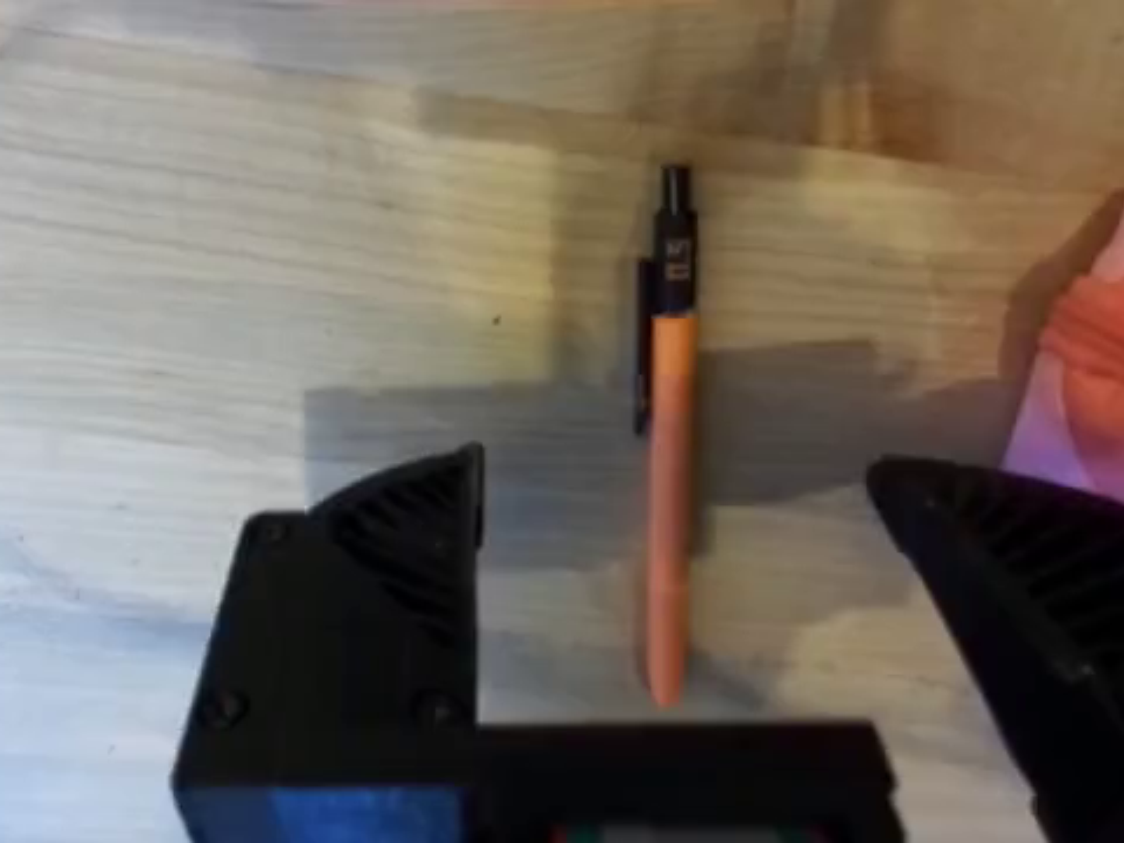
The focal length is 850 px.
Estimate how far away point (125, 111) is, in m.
0.19
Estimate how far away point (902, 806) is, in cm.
26.0
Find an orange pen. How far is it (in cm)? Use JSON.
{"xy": [666, 272], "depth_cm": 19.8}
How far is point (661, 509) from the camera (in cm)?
22.0
